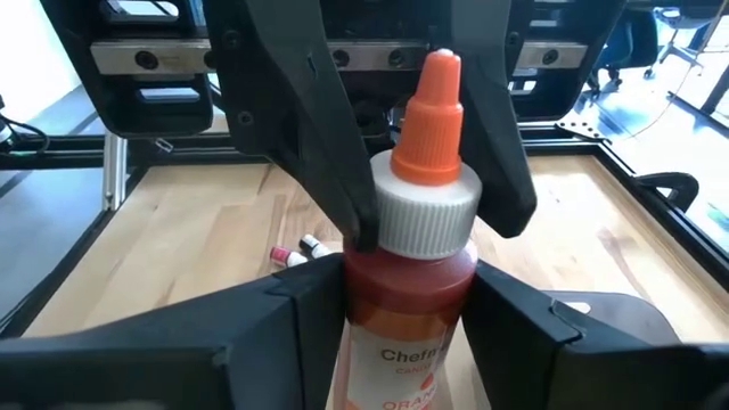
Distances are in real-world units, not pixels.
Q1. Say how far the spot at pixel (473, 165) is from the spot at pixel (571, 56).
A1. ~3.6 inches.

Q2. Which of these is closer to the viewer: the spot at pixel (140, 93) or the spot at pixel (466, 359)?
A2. The spot at pixel (140, 93).

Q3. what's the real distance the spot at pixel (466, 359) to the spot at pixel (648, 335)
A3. ~5.7 inches.

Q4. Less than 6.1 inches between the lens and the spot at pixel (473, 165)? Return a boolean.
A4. True

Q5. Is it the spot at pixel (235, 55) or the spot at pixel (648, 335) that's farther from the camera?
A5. The spot at pixel (648, 335).

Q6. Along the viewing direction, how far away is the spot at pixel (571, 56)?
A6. ~5.6 inches.

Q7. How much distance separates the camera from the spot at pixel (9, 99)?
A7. ~81.5 inches.

